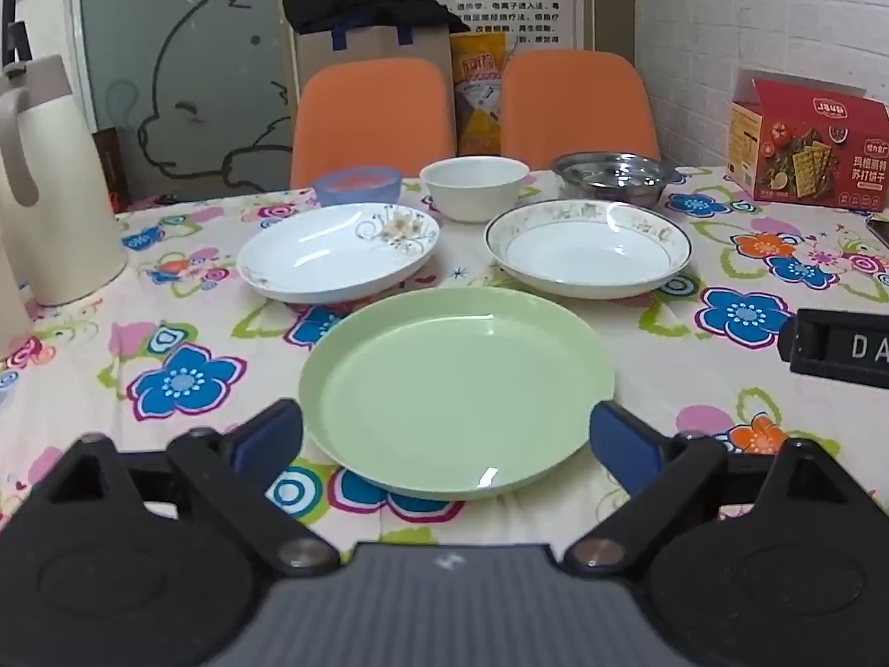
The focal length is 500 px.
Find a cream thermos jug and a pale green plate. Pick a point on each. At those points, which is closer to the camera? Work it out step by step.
Cream thermos jug: pixel (50, 180), depth ≈ 36.3 cm
Pale green plate: pixel (454, 385), depth ≈ 29.7 cm
Compare the depths: 29.7 < 36.3
Closer to the camera: pale green plate
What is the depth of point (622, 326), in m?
0.341
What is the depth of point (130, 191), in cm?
159.3
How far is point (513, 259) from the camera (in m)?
0.425
